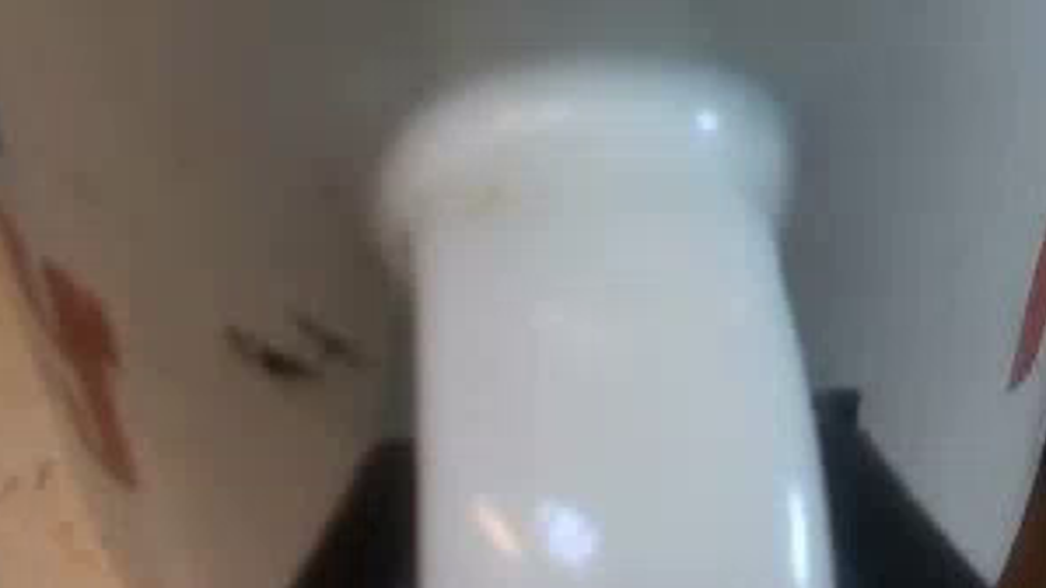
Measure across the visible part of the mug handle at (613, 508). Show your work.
Physical span ≈ 1.7 cm
Edge pixels: (420, 523), (822, 492)
Apparent span = √((822 − 420)² + (523 − 492)²) = 403 px
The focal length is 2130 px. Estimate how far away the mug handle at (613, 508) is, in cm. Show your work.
Distance from the camera = focal length × physical span / apparent span = 2130 × 1.7 / 403 = 9.0 cm
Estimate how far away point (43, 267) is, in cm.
13.5
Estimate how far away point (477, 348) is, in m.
0.094
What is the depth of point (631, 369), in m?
0.092
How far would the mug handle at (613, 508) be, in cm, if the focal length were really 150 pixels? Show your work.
Distance from the camera = focal length × physical span / apparent span = 150 × 1.7 / 403 = 0.6 cm
